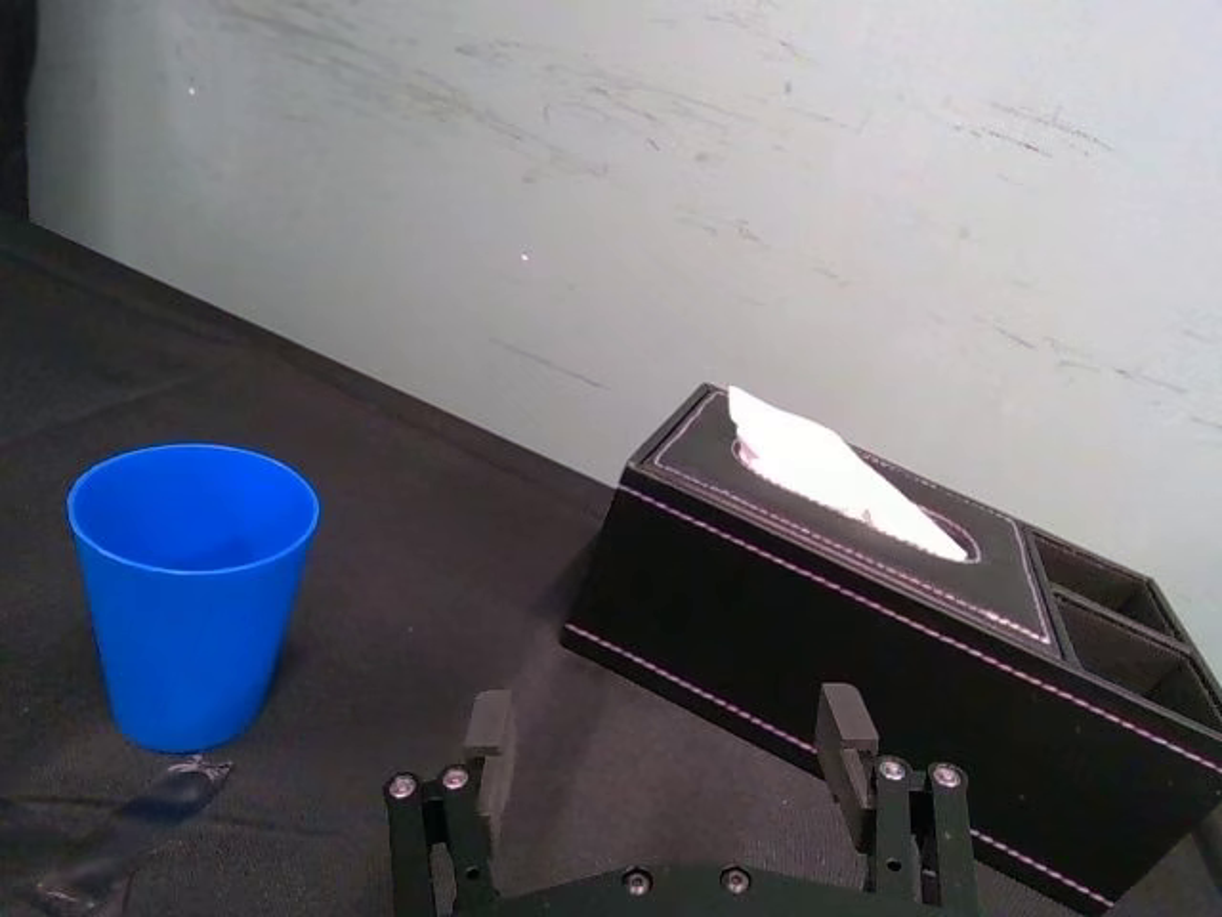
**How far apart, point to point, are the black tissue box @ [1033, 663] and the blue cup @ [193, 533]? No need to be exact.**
291 millimeters.

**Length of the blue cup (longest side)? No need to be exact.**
93 millimeters.

